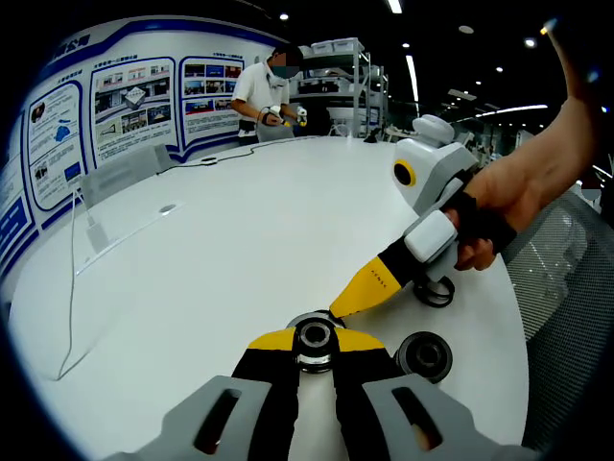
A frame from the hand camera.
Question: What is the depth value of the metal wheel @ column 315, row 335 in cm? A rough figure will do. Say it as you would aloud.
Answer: Twelve centimetres.

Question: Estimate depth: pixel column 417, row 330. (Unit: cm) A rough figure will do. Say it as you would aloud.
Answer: Fourteen centimetres.

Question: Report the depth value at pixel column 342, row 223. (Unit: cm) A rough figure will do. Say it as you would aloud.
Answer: Twenty-eight centimetres.

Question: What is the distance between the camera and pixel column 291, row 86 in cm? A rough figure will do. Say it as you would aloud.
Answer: Two hundred fifteen centimetres.

